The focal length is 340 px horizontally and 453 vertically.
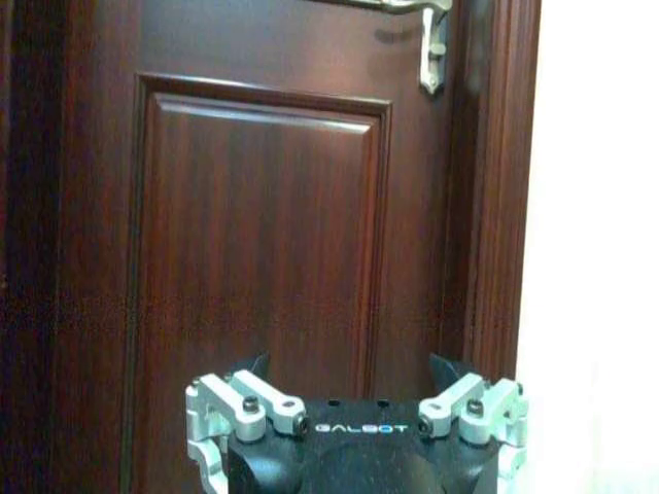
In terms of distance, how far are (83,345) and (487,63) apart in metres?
0.761

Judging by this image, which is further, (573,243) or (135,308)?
(135,308)

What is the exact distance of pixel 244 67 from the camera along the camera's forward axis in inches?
23.32

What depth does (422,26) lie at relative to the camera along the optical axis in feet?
1.996

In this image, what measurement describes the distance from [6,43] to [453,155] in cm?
69.5

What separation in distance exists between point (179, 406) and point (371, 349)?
13.94 inches

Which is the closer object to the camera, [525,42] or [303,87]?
[525,42]

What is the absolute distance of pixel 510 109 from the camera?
19.90 inches

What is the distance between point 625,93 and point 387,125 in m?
0.381

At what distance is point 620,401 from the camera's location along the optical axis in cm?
54.6

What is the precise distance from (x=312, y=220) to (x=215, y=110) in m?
0.225

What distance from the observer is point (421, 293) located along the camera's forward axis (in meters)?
0.621

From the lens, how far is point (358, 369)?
0.617 metres

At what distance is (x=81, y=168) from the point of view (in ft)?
1.873

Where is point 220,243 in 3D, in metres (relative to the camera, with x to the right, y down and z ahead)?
(-0.205, -0.009, 0.596)

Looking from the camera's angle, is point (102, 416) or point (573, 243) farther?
point (102, 416)

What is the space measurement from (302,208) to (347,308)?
0.523ft

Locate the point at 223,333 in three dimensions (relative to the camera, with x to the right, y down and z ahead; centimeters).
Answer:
(-20.1, 11.3, 59.9)

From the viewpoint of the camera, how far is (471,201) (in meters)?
0.536

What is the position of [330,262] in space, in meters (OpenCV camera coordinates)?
(-0.011, 0.018, 0.610)

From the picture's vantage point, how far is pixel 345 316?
614 millimetres
